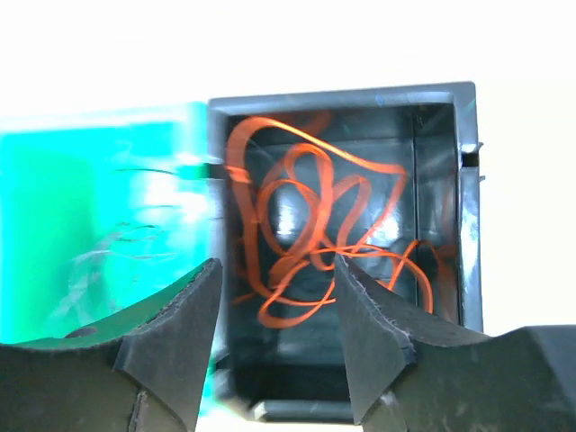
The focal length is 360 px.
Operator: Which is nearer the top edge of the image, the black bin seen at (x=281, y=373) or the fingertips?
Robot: The fingertips.
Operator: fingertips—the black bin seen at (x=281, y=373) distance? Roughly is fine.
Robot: Roughly 0.10 metres.
